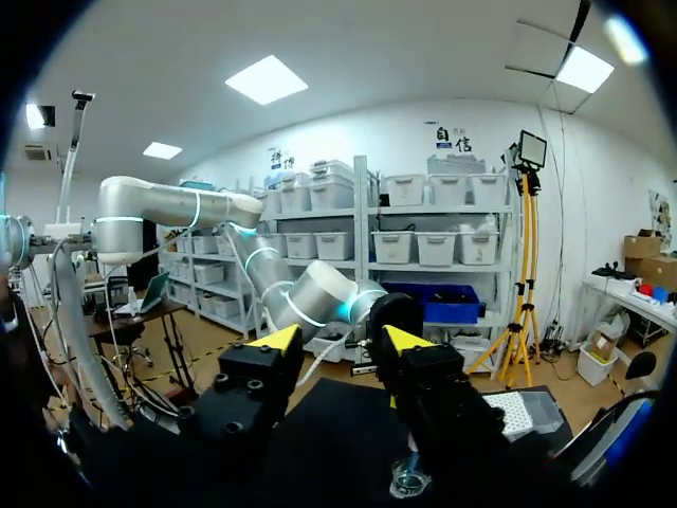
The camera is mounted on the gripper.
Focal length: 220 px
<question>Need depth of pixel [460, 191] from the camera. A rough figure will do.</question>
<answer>Its depth is about 143 cm.</answer>
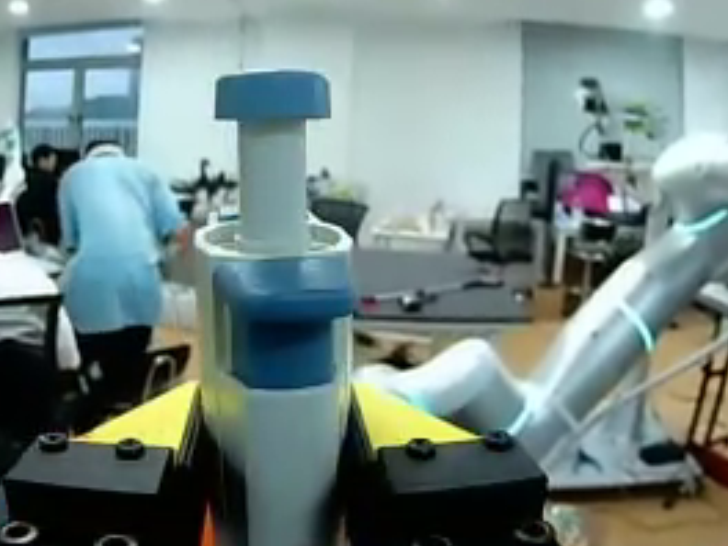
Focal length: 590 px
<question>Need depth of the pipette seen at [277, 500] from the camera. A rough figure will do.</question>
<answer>Its depth is about 9 cm.</answer>
